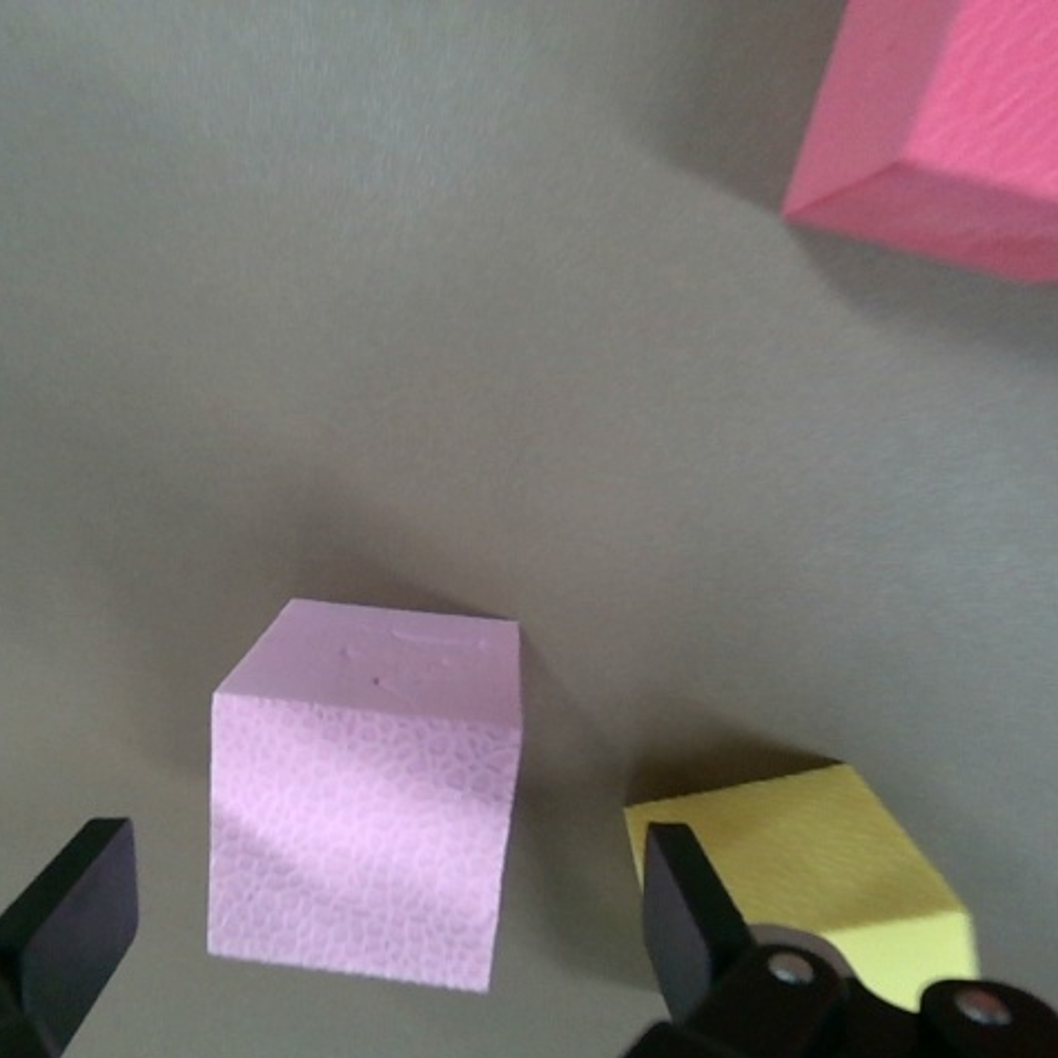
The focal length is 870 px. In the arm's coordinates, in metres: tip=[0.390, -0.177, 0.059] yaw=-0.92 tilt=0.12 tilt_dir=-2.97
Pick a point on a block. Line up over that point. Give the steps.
Block: pixel (364, 758)
Spot straight below the gripper: (392, 855)
Gap right in the image: about -0.005 m
Gap up in the image: about 0.021 m
Image right, in the arm's axes = (cos(yaw), sin(yaw)) = (cos(-0.92), sin(-0.92)) = (0.606, -0.796)
Image up, in the arm's axes = (-sin(yaw), cos(yaw)) = (0.796, 0.606)
Move = gap right * image right + gap up * image up = -0.005 * (0.606, -0.796) + 0.021 * (0.796, 0.606) = (0.014, 0.017) m
Target = tip + move = (0.390, -0.177) + (0.014, 0.017) = (0.404, -0.160) m
Length of the move = sqrt(0.014^2 + 0.017^2) = 0.022 m
Lined up before the move (within 0.02 m)? 0.022 >= 0.02, so no
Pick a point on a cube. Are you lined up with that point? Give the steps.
Cube: pixel (809, 856)
Spot straight below the gripper: (392, 855)
Gap right in the image: about 0.091 m
Gap up in the image: about -0.015 m
Image right, in the arm's axes = (cos(yaw), sin(yaw)) = (cos(-0.92), sin(-0.92)) = (0.606, -0.796)
Image up, in the arm's axes = (-sin(yaw), cos(yaw)) = (0.796, 0.606)
Move = gap right * image right + gap up * image up = 0.091 * (0.606, -0.796) + (-0.015) * (0.796, 0.606) = (0.043, -0.082) m
Target = tip + move = (0.390, -0.177) + (0.043, -0.082) = (0.433, -0.259) m
Length of the move = sqrt(0.043^2 + (-0.082)^2) = 0.093 m
Lined up (within 0.02 m)? 0.093 >= 0.02, so no
